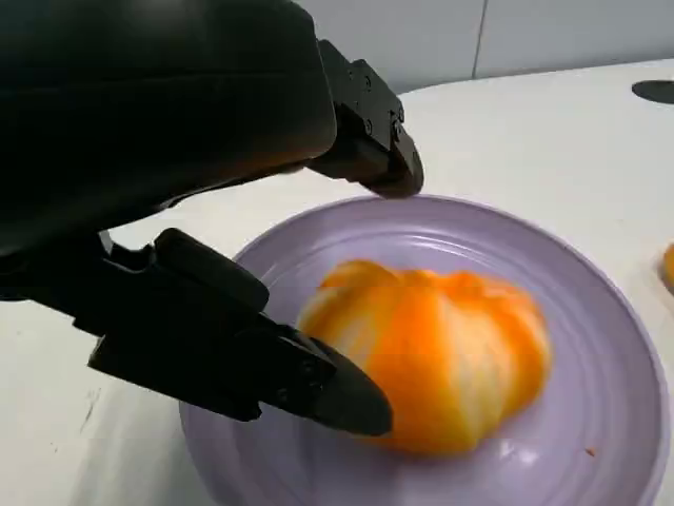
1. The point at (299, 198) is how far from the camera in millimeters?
294 millimetres.
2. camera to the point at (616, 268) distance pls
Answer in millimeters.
221 millimetres.
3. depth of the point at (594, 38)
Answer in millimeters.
391 millimetres.
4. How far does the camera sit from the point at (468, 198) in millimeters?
275 millimetres.
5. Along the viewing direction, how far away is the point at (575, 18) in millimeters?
376 millimetres.
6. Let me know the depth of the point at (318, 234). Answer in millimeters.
238 millimetres.
